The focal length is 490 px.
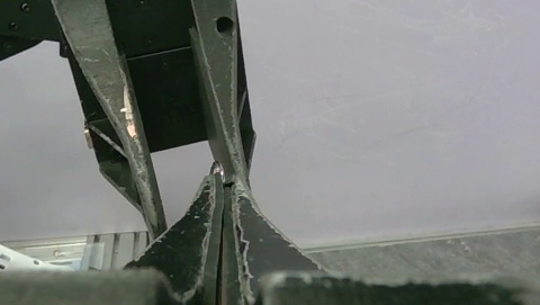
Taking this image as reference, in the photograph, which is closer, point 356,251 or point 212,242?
point 212,242

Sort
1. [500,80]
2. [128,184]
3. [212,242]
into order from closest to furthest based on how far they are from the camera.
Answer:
1. [212,242]
2. [128,184]
3. [500,80]

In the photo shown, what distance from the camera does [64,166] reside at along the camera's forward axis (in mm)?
668

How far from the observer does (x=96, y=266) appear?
0.66 metres

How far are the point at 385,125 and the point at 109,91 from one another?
617mm

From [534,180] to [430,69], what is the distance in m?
0.30

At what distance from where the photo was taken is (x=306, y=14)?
2.149 ft

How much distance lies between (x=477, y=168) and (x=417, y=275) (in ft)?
0.80

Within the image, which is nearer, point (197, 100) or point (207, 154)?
point (197, 100)

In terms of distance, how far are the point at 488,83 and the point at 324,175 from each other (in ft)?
0.94

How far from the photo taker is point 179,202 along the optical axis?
733mm

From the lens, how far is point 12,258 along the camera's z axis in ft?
1.27

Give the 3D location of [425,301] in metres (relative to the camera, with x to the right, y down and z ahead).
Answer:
(0.010, 0.010, 0.034)

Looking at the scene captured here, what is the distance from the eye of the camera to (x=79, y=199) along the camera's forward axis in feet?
2.28

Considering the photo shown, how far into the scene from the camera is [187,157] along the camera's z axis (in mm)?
704

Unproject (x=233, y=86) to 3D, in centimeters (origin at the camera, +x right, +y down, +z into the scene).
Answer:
(-1.5, -2.7, 19.3)

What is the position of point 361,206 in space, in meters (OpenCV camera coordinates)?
(0.146, 0.086, 0.806)

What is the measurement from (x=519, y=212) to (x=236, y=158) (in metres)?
0.84

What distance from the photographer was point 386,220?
829mm

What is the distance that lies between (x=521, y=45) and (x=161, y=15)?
0.69 meters

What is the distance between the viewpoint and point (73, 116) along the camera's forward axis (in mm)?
642

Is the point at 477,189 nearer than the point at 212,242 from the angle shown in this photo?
No

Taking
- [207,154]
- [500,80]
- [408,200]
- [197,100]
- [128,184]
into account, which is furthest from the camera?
[408,200]
